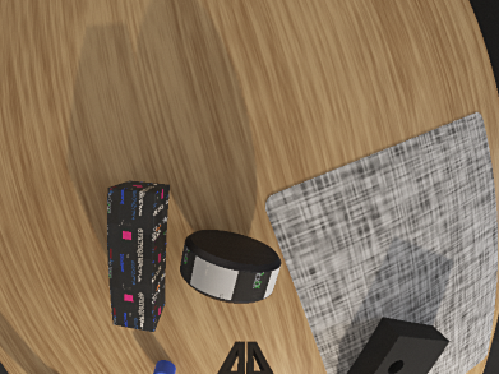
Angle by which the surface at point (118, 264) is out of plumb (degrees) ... 90°
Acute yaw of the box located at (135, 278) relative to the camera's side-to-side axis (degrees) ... 83°
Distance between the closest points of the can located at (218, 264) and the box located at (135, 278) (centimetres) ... 2 cm
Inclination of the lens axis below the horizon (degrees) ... 82°
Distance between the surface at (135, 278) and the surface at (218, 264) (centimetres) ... 8 cm
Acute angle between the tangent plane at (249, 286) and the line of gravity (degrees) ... 70°
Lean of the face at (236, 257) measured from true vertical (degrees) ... 1°
